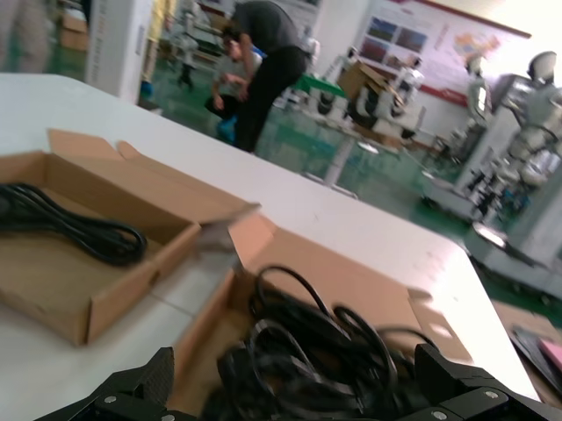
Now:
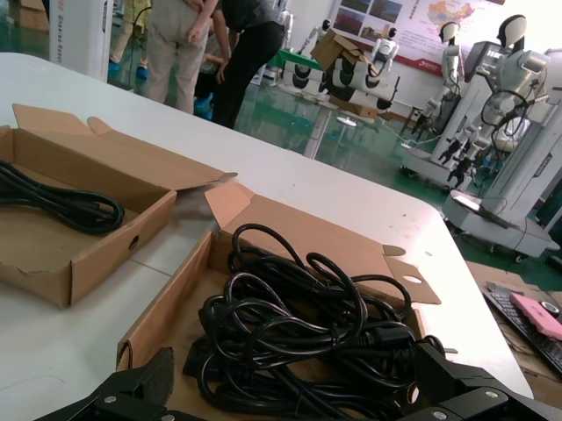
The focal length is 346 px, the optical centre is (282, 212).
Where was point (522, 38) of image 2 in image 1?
[551, 72]
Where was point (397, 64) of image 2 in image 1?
[421, 93]
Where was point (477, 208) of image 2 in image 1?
[502, 244]
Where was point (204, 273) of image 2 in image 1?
[223, 313]
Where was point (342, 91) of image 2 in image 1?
[366, 120]
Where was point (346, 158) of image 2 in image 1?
[366, 184]
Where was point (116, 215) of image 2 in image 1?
[138, 245]
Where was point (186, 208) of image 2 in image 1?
[208, 240]
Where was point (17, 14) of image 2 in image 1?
[60, 35]
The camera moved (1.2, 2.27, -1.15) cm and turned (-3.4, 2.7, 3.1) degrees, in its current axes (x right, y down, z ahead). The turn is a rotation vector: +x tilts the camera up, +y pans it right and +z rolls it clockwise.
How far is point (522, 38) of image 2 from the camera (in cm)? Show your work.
Same point in image 1: (551, 72)
Lens distortion: small
With the camera's turn undone = (551, 72) rotated by (3.4, -2.7, -3.1) degrees = (524, 39)
Shift in x = 524 - 522 = 2 px, too small to triangulate
Estimated depth ≈ 208.6 cm
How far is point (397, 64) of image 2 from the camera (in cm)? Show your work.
Same point in image 1: (421, 93)
Lens distortion: small
With the camera's turn undone = (421, 93) rotated by (3.4, -2.7, -3.1) degrees = (398, 65)
Shift in x = 398 - 397 = 1 px, too small to triangulate
Estimated depth ≈ 468.4 cm
